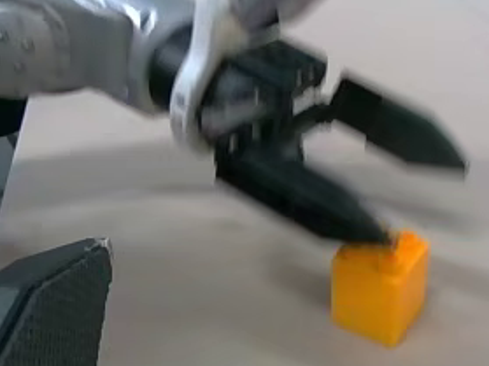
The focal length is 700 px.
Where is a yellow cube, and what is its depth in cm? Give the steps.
Location: (377, 298)
Endpoints: (380, 247), (380, 342)
Apparent span = 342 − 247 = 95 px
Real span ≈ 4.1 cm
Depth = focal length × real span / apparent span = 700 × 4.1 / 95 = 30.2 cm
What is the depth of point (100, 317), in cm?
9.4
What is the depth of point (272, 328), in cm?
30.1
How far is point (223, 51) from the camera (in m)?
0.291
